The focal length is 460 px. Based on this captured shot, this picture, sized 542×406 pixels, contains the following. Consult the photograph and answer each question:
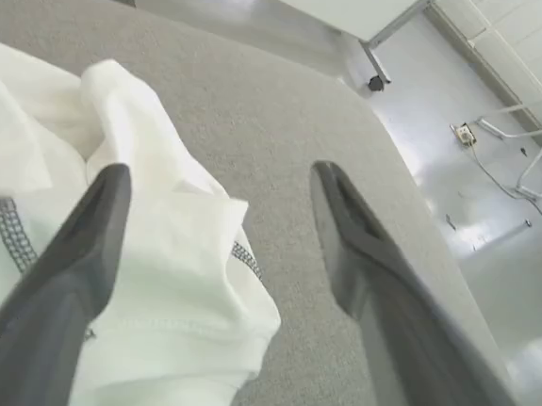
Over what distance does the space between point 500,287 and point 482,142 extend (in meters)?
0.901

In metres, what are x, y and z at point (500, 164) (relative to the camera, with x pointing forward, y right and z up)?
(2.419, 1.116, 0.199)

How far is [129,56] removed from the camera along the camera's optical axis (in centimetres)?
33.5

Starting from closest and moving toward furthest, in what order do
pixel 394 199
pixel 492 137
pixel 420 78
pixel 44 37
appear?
pixel 44 37
pixel 394 199
pixel 420 78
pixel 492 137

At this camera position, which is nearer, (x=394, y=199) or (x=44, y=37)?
(x=44, y=37)

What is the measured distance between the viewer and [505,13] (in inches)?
115.26

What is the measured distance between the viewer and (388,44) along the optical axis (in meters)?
2.190

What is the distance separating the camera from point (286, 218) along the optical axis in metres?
0.378

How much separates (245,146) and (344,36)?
5.135 ft

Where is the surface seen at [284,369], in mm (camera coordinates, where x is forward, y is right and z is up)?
(306, 7, -103)

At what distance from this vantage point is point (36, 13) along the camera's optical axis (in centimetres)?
28.6

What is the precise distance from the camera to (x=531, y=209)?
242.3 cm

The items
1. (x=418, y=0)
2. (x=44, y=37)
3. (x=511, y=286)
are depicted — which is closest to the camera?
(x=44, y=37)

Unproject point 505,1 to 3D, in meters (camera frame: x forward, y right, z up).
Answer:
(2.900, 1.439, 1.244)

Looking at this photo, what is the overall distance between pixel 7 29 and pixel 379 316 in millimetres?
283

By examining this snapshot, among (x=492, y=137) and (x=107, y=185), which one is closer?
(x=107, y=185)

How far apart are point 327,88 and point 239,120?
0.224 meters

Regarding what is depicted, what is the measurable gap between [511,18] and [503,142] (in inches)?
34.84

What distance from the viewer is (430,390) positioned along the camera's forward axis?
2.86 inches

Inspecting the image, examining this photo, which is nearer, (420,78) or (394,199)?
(394,199)

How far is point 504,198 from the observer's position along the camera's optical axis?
224.0cm

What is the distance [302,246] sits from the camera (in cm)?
37.6
